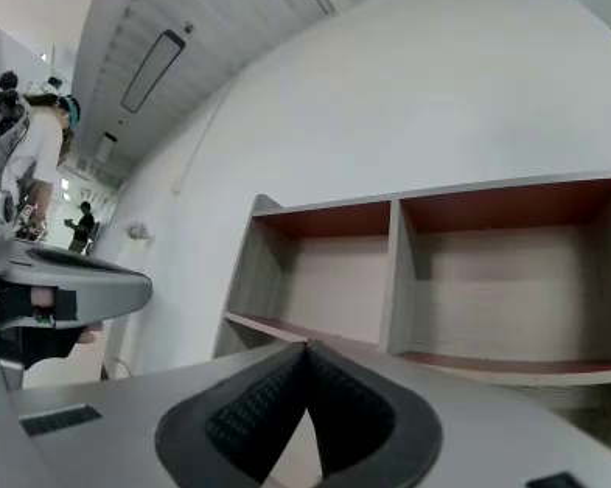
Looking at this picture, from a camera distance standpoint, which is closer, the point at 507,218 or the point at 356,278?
the point at 507,218

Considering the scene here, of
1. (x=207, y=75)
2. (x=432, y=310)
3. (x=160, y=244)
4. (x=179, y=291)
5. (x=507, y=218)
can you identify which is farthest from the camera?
(x=207, y=75)

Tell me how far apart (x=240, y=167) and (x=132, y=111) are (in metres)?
2.009

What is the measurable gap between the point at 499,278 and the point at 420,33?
32.57 inches

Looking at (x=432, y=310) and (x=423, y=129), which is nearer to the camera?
(x=432, y=310)

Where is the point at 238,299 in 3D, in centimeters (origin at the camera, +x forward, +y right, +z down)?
(45.1, -13.2, 11.0)

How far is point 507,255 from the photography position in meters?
0.292

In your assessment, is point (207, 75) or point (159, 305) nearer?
point (159, 305)

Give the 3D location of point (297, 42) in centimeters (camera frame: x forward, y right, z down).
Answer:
(114.7, -5.2, -123.2)

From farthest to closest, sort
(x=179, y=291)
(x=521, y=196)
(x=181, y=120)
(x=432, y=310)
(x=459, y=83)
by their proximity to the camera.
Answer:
(x=181, y=120) → (x=179, y=291) → (x=459, y=83) → (x=432, y=310) → (x=521, y=196)

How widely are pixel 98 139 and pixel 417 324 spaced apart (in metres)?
4.300

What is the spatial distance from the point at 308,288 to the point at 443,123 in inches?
18.42

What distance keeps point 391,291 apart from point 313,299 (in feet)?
0.745

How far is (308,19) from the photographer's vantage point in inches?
47.30

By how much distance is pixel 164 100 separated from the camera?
1.974 metres

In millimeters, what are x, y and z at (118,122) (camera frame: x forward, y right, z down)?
(2294, -2397, -1512)

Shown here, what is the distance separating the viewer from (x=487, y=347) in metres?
0.274

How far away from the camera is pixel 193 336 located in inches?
26.50

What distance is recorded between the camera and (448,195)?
0.266m

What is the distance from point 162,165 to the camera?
183.2 cm

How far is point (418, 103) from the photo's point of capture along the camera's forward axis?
487 mm

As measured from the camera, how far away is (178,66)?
1.612m

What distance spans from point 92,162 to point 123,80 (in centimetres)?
213.9
